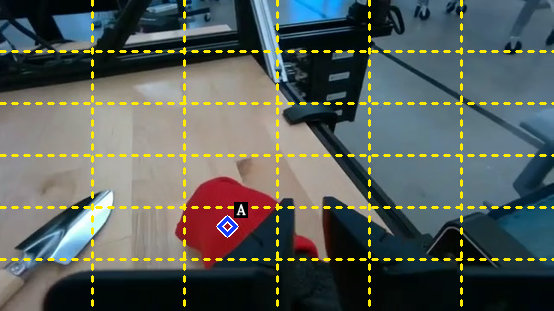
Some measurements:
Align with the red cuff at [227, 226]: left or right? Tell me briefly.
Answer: Left.
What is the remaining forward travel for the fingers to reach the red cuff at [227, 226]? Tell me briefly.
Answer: 33 mm forward.
